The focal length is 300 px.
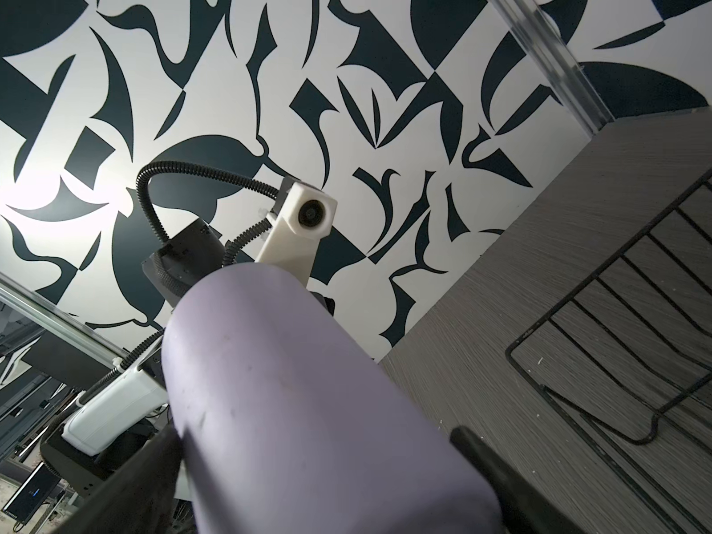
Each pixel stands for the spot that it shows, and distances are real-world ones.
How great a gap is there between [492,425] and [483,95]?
514mm

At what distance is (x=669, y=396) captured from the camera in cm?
30.8

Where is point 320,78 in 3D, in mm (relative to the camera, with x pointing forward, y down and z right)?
(530, -314, -67)

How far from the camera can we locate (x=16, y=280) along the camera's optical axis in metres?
0.554

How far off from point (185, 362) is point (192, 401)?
15 mm

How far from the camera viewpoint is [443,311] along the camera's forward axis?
23.37 inches

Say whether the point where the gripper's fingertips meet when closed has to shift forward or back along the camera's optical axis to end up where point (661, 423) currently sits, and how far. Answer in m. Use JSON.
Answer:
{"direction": "forward", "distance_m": 0.207}

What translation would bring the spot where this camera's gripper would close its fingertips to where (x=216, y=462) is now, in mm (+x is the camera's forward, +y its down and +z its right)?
(-23, -5, -24)

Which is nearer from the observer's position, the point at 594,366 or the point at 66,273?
the point at 594,366

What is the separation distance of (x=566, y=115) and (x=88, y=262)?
980 millimetres

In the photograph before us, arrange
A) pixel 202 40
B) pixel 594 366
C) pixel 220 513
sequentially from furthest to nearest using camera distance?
pixel 202 40
pixel 594 366
pixel 220 513

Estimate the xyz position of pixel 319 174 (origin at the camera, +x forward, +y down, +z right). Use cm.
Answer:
(57.9, -16.9, -7.5)

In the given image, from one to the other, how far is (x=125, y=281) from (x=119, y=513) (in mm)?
693

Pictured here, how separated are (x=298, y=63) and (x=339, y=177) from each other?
0.641 ft

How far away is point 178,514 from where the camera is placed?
101mm

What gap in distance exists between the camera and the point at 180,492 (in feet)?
0.338

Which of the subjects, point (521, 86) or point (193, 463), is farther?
point (521, 86)

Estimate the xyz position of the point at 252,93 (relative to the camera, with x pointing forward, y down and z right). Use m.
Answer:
(0.521, -0.291, -0.190)

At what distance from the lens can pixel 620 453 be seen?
11.94 inches

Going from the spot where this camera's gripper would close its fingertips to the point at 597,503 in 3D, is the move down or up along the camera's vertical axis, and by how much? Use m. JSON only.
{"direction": "down", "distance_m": 0.146}

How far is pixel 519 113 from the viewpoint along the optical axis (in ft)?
1.958

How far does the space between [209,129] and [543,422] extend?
2.123 ft

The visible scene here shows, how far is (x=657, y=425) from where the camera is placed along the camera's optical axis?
0.300m

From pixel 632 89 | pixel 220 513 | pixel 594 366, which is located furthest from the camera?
pixel 632 89

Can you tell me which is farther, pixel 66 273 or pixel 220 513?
pixel 66 273

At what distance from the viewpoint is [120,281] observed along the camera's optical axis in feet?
1.922

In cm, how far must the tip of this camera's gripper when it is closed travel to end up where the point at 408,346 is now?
53.4
